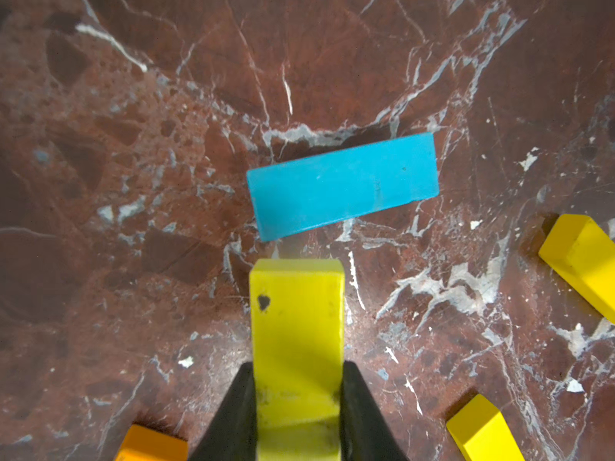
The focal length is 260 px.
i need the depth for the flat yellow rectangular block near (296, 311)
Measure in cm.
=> It's 7.8 centimetres away.
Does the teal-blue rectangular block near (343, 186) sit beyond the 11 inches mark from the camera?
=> No
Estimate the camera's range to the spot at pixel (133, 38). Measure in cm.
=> It's about 10.3 centimetres away.
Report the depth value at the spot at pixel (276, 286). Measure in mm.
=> The spot at pixel (276, 286) sits about 77 millimetres away.
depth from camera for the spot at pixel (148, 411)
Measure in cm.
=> The spot at pixel (148, 411) sits about 12.1 centimetres away.
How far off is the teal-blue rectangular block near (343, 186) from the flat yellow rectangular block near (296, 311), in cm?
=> Approximately 6.0 centimetres.
